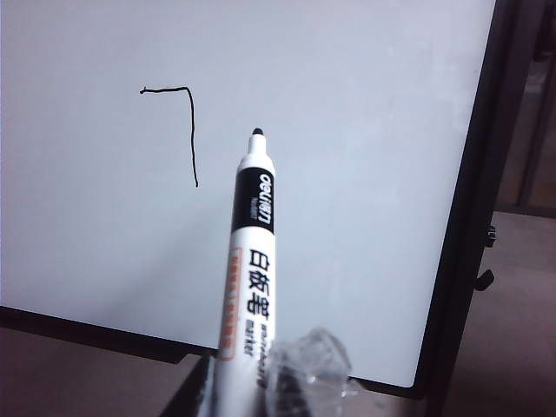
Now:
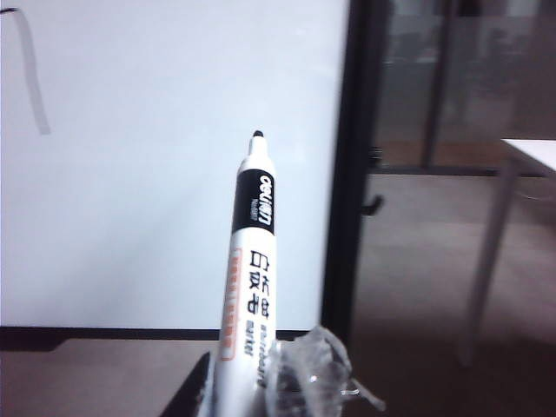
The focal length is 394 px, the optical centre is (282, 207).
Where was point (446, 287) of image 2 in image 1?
[536, 342]
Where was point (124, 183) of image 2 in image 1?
hidden
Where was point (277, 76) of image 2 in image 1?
[403, 158]
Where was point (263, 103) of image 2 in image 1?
[387, 181]
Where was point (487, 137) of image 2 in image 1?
out of view
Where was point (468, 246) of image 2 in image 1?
out of view
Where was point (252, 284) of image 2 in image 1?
moved
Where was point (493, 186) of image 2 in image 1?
out of view
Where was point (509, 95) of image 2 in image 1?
out of view
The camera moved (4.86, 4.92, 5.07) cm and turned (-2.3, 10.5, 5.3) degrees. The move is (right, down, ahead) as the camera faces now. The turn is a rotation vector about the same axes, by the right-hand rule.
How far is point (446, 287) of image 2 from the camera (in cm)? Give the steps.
Match in image 1: (536, 342)
Lens distortion: small
Without the rotation = (536, 342) rotated by (2.3, -10.5, -5.3) degrees = (451, 295)
Parallax in y = 295 − 287 = 8 px, too small to triangulate
Depth by eye ≈ 177.3 cm
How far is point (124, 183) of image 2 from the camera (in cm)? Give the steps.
Match in image 1: hidden, so can't triangulate
Depth by eye ≈ 41.6 cm
